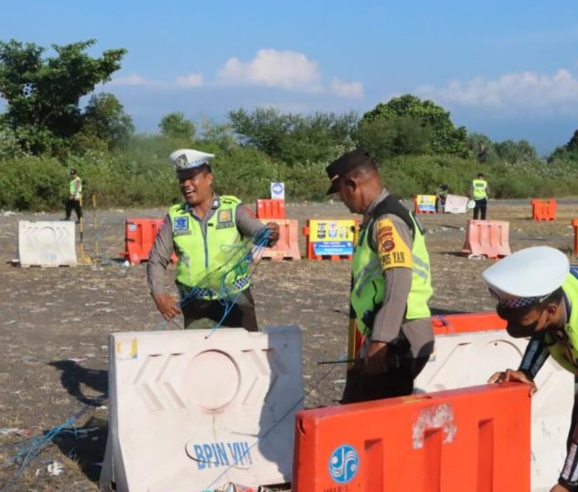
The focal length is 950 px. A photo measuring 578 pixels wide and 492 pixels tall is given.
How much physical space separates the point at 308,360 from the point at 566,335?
610 centimetres

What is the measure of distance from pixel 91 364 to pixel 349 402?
5.09 metres

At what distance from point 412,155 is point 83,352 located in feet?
208

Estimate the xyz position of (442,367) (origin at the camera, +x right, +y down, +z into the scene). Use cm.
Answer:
(93, 74, 572)

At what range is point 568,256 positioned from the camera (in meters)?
21.3

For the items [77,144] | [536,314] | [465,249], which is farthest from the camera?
[77,144]

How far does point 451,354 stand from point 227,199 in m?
1.80

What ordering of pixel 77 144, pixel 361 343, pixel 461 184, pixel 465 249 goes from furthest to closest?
pixel 461 184
pixel 77 144
pixel 465 249
pixel 361 343

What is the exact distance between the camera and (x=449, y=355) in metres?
5.74

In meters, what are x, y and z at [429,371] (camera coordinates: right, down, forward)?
(0.85, 0.76, 5.70)

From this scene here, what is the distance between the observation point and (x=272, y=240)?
6152 mm

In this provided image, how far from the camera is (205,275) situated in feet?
20.3

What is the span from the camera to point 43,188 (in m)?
41.2

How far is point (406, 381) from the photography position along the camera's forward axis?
15.4 feet

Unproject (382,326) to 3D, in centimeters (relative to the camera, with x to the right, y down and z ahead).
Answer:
(44, 38, 444)

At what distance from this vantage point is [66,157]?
4831 cm

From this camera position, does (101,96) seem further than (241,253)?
Yes

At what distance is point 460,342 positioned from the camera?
5770mm

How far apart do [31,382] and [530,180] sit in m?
57.7

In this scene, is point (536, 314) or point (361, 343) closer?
point (536, 314)

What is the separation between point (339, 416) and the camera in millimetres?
3549

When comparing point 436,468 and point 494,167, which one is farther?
point 494,167

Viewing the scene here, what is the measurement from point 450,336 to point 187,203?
1893 mm
